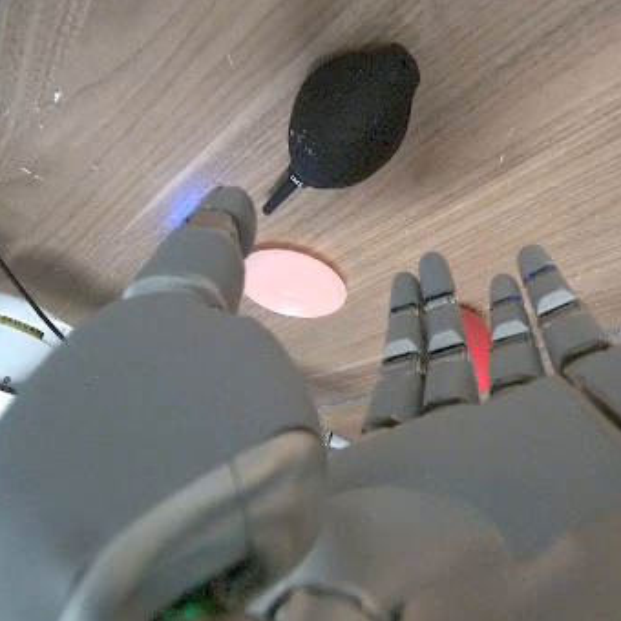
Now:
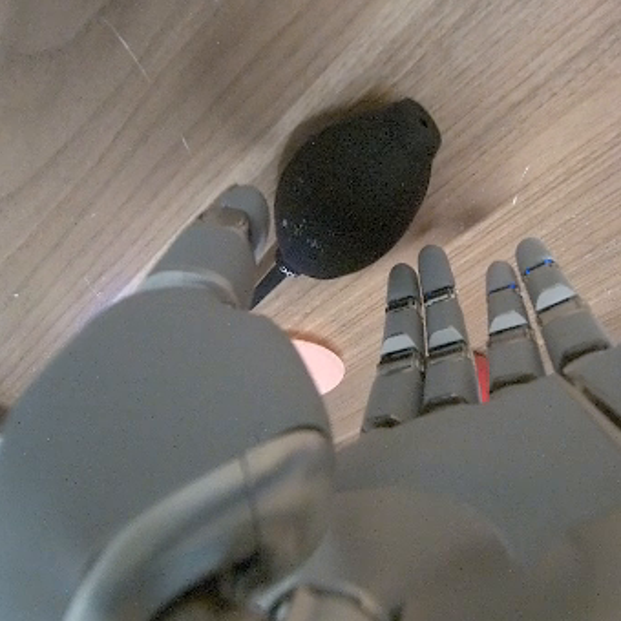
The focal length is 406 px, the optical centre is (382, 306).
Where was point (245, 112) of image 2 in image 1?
[277, 40]
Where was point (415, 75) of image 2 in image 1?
[413, 28]
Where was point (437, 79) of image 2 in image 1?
[432, 34]
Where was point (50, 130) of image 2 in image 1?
[133, 33]
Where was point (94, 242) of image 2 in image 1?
[155, 132]
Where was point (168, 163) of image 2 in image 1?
[216, 74]
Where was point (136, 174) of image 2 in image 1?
[191, 79]
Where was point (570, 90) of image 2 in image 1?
[550, 61]
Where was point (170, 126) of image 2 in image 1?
[220, 43]
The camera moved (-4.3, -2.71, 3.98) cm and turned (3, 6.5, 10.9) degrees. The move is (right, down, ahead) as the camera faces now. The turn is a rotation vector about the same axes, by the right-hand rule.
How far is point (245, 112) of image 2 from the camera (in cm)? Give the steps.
Same point in image 1: (277, 40)
Lens distortion: small, but non-square pixels can throw off triangulation
Depth: about 16.4 cm
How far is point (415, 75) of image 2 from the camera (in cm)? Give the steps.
Same point in image 1: (413, 28)
Lens distortion: small, but non-square pixels can throw off triangulation
Depth: about 16.2 cm
